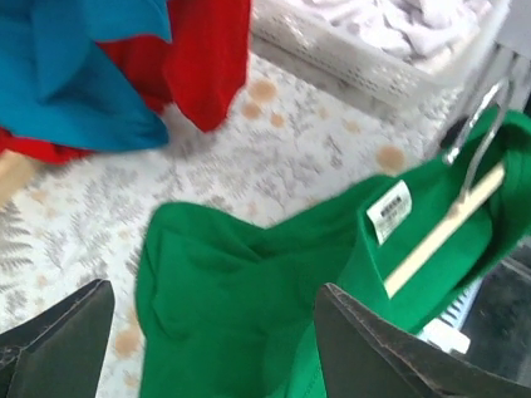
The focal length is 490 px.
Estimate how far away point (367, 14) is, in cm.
67.7
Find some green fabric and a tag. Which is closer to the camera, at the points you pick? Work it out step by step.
Green fabric: at (229, 285), depth ≈ 55.7 cm
Tag: at (387, 214), depth ≈ 28.0 cm
Depths: 28.0 < 55.7
Closer: tag
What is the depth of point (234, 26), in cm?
48.3
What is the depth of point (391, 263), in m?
0.26
